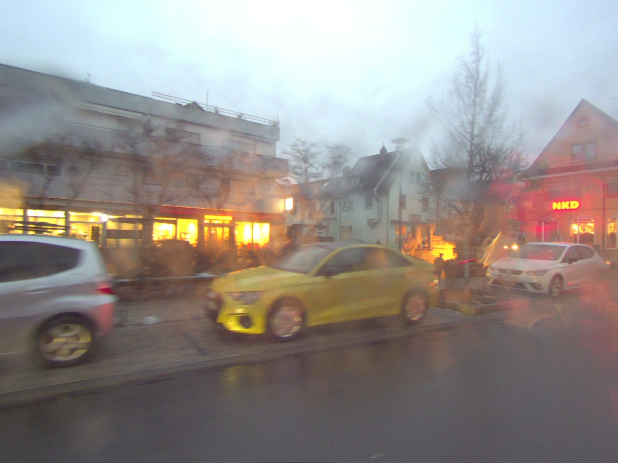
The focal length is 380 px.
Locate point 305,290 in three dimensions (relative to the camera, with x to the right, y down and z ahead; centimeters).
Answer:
(-5, 87, 578)

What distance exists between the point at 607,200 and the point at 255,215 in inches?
1121

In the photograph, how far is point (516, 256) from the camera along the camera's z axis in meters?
10.9

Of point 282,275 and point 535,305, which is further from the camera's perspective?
point 535,305

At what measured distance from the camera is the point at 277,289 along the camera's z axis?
557 centimetres

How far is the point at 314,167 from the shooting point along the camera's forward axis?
11669 mm

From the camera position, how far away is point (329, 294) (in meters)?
6.00

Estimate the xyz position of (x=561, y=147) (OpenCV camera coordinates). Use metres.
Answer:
(22.27, -7.11, 34.59)

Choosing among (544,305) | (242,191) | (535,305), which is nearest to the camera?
(535,305)

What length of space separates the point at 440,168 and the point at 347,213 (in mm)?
32162

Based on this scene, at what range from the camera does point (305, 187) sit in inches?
498

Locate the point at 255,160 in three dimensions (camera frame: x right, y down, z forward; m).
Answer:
(-3.93, -4.97, 27.68)

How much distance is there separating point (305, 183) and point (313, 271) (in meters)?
6.92

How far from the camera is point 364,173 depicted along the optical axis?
4129 cm

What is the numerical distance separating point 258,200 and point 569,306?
20663mm

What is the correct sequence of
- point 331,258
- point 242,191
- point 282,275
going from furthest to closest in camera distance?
point 242,191 > point 331,258 > point 282,275

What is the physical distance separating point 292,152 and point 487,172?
18.5ft

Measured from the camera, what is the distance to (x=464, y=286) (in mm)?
9562

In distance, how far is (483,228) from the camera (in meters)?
20.2

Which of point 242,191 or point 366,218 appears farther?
point 366,218

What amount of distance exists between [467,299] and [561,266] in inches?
146

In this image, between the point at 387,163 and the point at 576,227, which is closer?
the point at 576,227

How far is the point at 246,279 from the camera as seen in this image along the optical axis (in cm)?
573
